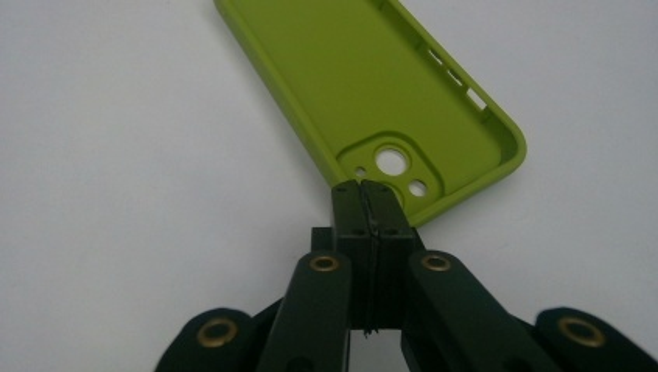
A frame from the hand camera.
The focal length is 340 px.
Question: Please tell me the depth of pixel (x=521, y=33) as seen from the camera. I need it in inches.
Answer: 7.1 in

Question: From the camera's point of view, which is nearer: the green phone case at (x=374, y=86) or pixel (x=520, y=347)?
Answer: pixel (x=520, y=347)

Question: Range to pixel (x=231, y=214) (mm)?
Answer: 120 mm

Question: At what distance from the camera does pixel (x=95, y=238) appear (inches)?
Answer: 4.4 in

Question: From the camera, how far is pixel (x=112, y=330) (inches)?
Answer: 4.0 in

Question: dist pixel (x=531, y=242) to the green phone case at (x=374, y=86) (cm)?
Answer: 8.8 cm

